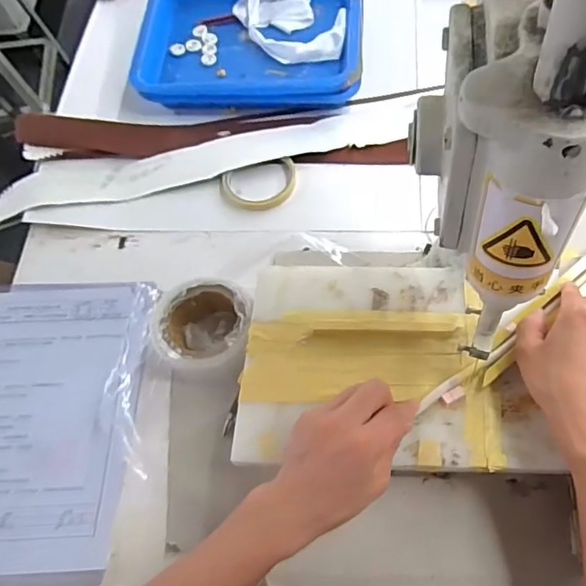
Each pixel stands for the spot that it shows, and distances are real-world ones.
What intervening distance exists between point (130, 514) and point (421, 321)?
0.327 m

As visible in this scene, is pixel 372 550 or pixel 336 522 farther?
pixel 372 550

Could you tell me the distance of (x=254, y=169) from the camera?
2.185 feet

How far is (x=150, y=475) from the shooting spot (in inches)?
19.73

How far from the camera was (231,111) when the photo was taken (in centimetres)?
72.3

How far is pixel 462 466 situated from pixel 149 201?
47.4 centimetres

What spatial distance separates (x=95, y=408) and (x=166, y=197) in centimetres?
26.1

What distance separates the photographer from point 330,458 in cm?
34.9

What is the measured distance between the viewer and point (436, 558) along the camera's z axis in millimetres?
409

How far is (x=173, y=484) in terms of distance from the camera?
493mm

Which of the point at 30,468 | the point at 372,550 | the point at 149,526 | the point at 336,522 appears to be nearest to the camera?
the point at 336,522

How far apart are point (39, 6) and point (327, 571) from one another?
6.221 feet

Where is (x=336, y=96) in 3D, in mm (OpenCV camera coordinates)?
(63, -240, 691)

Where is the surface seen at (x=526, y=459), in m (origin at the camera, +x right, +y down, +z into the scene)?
(0.195, 0.138, 0.379)

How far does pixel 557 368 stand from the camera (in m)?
0.358

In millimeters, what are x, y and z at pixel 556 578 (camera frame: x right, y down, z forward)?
(226, 246, 370)

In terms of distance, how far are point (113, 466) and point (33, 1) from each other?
1.710 m

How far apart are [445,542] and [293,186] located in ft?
1.466

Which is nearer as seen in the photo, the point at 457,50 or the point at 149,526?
the point at 457,50

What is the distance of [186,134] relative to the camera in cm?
71.7

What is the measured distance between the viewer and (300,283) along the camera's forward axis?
0.513 meters

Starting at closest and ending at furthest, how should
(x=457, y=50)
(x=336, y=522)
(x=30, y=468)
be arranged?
(x=457, y=50) < (x=336, y=522) < (x=30, y=468)

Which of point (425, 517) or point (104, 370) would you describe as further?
point (104, 370)
